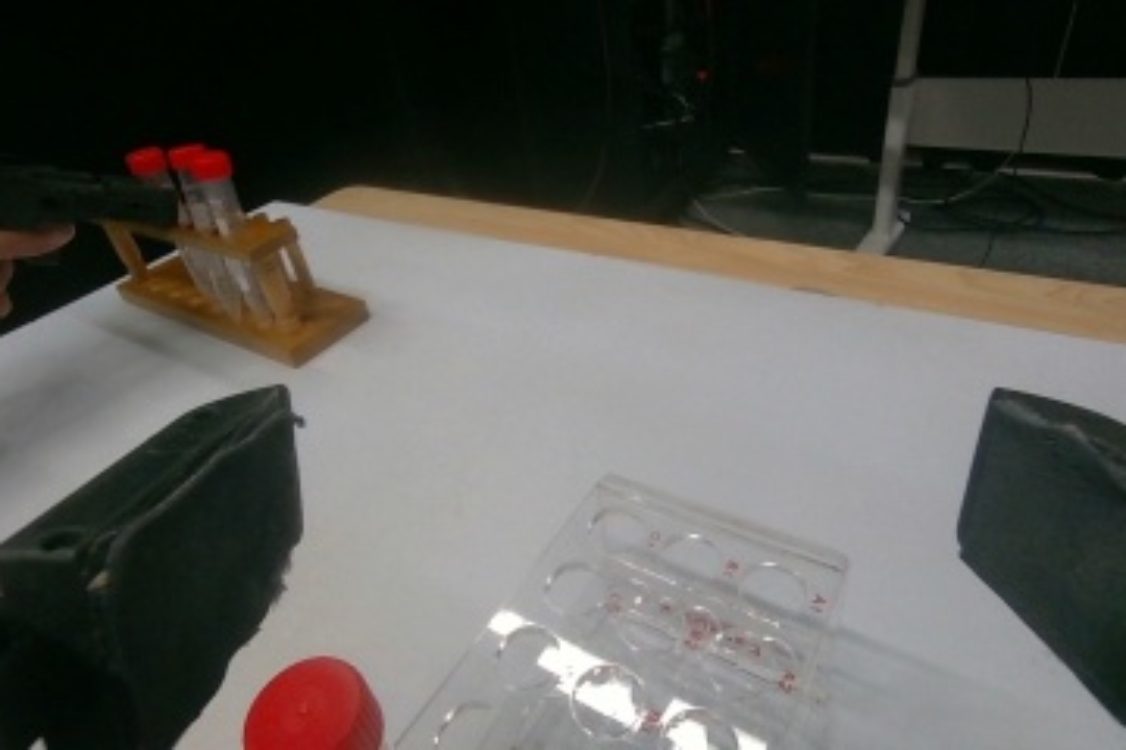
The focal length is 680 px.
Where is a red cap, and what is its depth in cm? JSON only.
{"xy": [314, 710], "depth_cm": 20.4}
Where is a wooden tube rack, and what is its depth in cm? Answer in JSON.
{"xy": [317, 314], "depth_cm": 46.8}
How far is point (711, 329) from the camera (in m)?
0.408
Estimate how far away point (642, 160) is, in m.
1.749
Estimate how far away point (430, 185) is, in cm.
180.0
